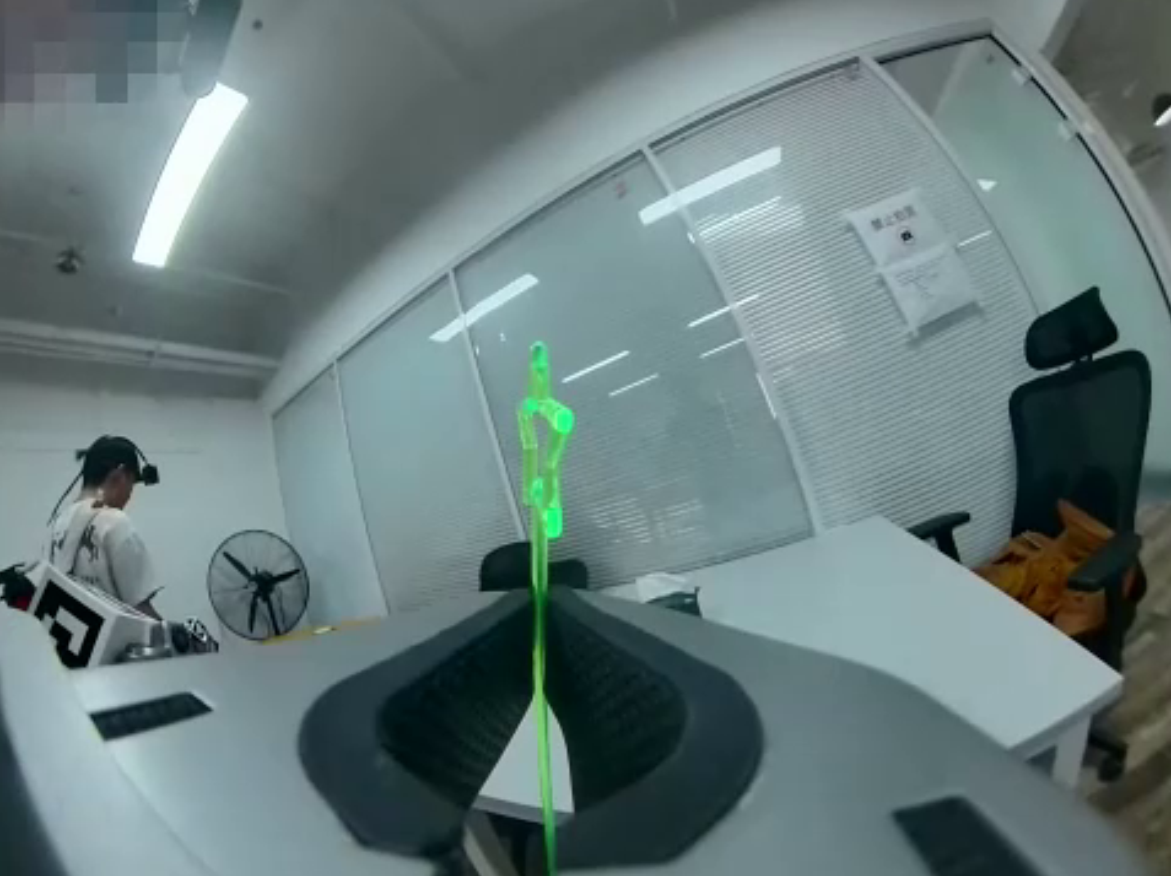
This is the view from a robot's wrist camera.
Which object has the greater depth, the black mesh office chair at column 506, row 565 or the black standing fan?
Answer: the black standing fan
